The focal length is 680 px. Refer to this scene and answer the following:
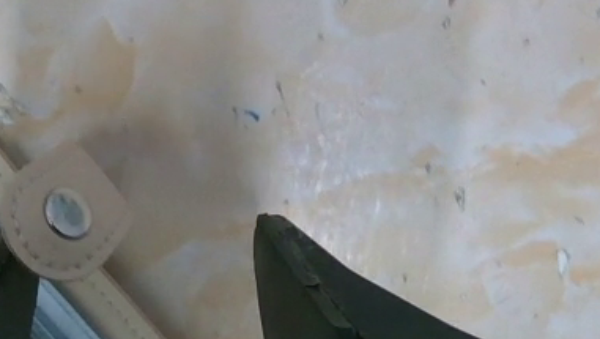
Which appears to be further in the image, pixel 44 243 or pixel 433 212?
pixel 433 212

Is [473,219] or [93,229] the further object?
[473,219]

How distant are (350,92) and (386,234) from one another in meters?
0.035

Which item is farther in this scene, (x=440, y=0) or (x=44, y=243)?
(x=440, y=0)

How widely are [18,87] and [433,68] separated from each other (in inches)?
3.79

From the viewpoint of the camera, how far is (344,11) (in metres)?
0.159

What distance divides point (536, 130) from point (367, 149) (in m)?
0.040

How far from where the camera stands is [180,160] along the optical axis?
0.157 meters

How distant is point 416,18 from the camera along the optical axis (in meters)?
0.163

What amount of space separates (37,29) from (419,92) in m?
0.090

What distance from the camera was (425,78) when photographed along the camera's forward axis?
6.52 inches

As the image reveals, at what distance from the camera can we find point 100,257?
13.8cm

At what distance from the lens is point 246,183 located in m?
0.161

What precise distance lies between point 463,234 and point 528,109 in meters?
0.033

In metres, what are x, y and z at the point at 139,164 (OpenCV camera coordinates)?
(-0.037, -0.001, 0.155)

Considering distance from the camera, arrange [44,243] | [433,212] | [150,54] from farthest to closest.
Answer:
[433,212] → [150,54] → [44,243]

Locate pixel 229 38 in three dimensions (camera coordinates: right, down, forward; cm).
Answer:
(-1.6, -3.0, 15.4)

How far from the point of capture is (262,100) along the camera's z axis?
0.158 m

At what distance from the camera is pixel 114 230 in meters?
0.143

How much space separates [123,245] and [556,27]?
4.44 inches

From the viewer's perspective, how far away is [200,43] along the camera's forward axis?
0.153 meters

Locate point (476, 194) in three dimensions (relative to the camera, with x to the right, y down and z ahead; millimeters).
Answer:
(41, 6, 173)

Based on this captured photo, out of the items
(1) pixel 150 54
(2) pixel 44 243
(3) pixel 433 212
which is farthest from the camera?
(3) pixel 433 212
